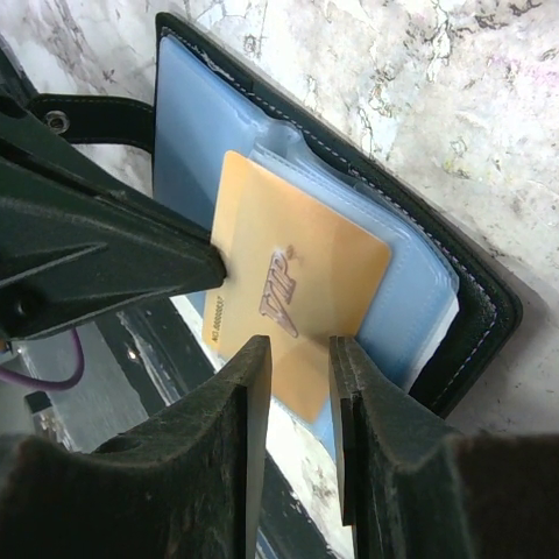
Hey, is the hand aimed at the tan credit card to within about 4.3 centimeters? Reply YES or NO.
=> YES
